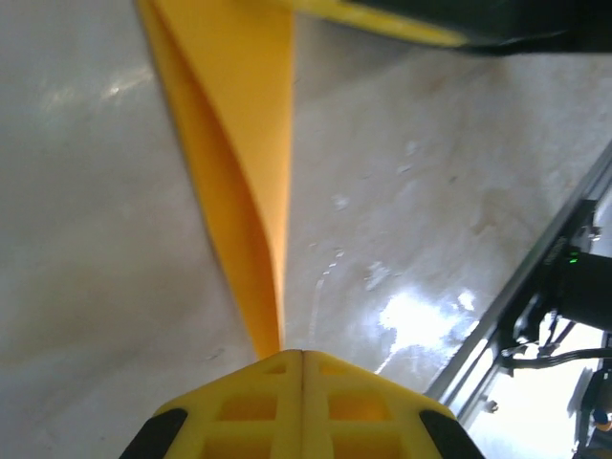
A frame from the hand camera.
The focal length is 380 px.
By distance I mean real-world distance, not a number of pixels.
* **the point at [422, 108] ↔ the point at [252, 69] distance:** 3.6 inches
* **the point at [180, 136] → the point at [413, 170] length:** 4.3 inches
* **which farther the point at [401, 218] vs the point at [513, 352]:** the point at [513, 352]
